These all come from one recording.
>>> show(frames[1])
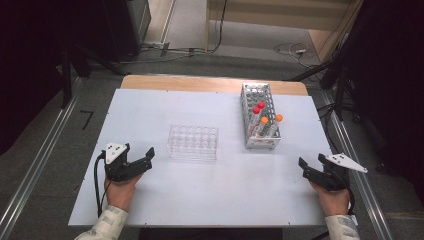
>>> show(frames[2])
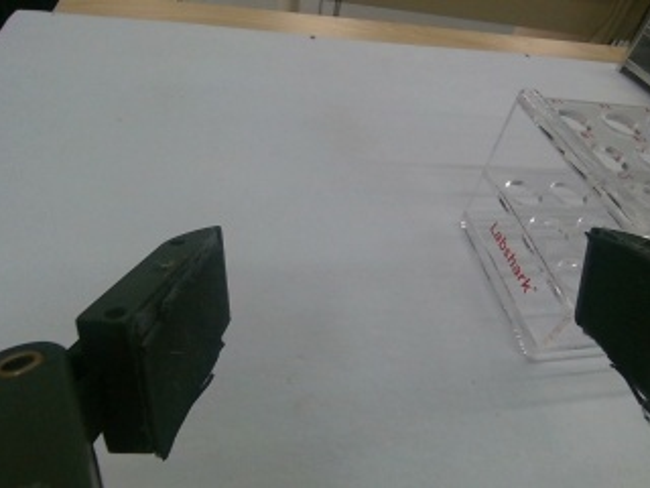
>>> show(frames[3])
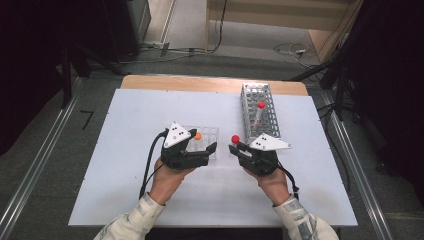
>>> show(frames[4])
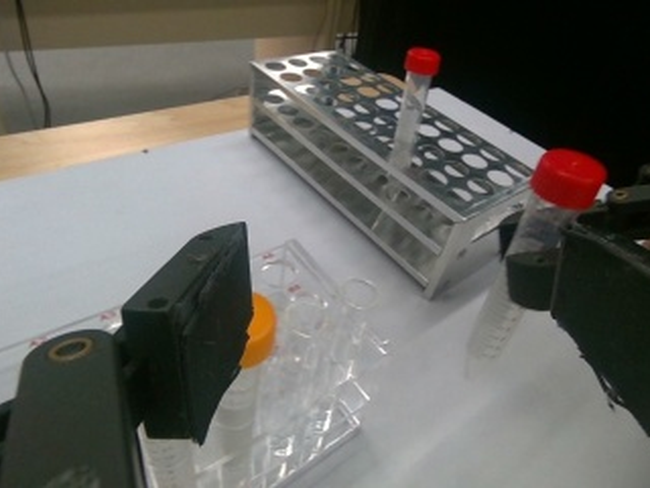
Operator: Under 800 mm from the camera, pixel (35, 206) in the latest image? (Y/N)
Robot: Y
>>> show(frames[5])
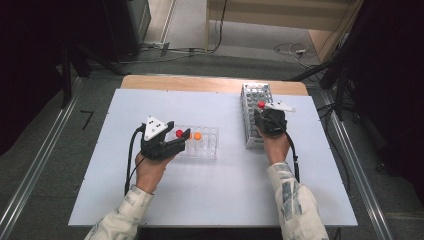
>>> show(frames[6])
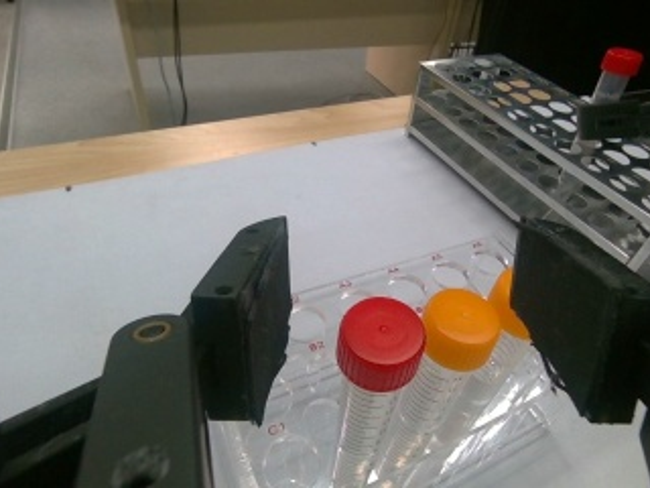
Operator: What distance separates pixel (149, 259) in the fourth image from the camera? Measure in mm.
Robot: 302
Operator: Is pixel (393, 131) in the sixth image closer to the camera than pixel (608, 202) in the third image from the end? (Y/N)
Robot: N
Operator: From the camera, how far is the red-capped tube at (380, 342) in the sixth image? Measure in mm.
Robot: 99
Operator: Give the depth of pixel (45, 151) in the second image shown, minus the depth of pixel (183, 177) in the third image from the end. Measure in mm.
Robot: -156
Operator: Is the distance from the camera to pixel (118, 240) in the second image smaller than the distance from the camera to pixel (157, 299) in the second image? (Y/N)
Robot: N
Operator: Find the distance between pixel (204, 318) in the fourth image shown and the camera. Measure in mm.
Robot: 74
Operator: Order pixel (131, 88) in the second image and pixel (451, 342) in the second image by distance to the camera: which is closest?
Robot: pixel (451, 342) in the second image
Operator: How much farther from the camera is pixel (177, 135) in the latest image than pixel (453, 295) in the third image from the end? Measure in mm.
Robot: 130
